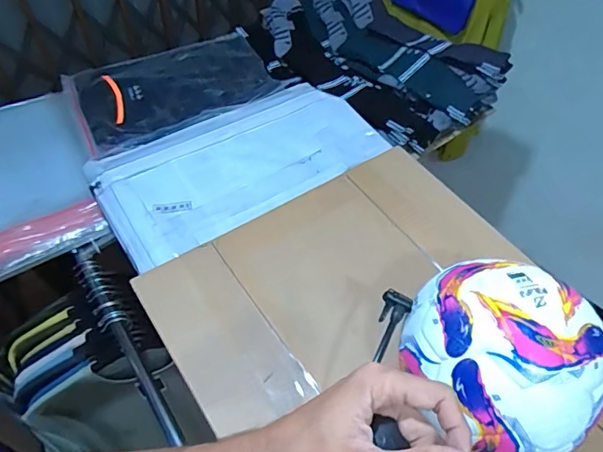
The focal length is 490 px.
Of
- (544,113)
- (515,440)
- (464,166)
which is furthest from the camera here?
(464,166)

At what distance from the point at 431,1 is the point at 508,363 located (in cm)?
134.0

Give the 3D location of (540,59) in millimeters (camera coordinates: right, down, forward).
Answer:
(785, -547, 1591)

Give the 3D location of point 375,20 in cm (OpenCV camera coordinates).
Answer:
(18.7, -52.2, 123.3)

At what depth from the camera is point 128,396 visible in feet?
3.113

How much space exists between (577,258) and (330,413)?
1.789 meters

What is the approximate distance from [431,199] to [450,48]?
1.726ft

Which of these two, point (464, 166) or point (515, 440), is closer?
point (515, 440)

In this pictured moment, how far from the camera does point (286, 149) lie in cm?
86.8

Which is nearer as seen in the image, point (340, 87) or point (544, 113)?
point (340, 87)

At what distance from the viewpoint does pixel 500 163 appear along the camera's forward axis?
1.836 m

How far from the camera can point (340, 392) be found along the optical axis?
30.1 cm

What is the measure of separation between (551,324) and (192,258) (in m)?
0.473

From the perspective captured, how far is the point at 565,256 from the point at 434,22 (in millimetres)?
985

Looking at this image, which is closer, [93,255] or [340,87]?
[93,255]

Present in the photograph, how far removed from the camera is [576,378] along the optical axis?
429 mm

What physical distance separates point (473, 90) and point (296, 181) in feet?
1.806

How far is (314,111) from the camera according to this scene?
91.9cm

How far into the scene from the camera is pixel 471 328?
1.491 feet

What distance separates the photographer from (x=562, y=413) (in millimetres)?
430

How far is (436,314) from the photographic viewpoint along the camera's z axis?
1.588ft

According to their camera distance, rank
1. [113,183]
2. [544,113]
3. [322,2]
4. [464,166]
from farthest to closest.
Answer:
[464,166]
[544,113]
[322,2]
[113,183]

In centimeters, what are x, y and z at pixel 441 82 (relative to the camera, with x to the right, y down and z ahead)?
(32.1, -33.0, 111.2)
